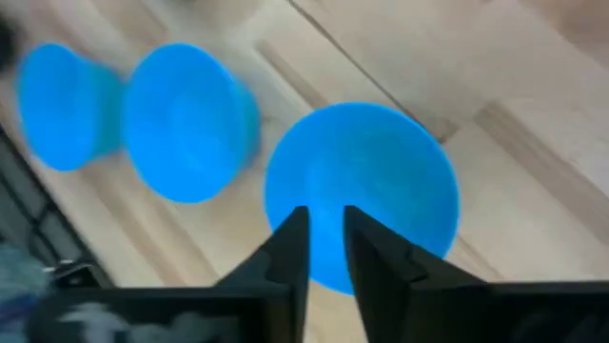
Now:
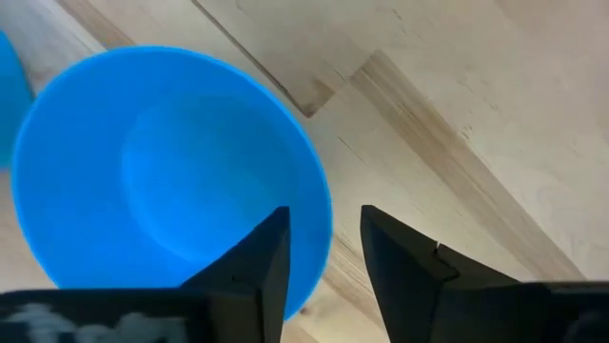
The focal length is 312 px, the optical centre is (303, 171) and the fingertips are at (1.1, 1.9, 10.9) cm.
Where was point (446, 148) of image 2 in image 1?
[556, 169]
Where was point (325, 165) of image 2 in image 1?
[457, 176]
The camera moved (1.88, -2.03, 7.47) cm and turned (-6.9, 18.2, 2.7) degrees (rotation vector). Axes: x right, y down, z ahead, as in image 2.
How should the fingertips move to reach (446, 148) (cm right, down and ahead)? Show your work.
In image 1: (556, 169)
Lens distortion: small, but the parallax is too slight for a reliable depth
Estimated depth ~ 14.4 cm
Right of the camera = (x - centre x) * depth / focal length = (446 - 303) * 14.4 / 312 = 6.6 cm
Down from the camera = (y - centre y) * depth / focal length = (148 - 171) * 14.4 / 312 = -1.1 cm
Offset = (right, down, depth) - fingertips = (6.6, -1.1, 14.4) - (1.1, 1.9, 10.9) = (5.5, -3.0, 3.5) cm
Between the fingers? no
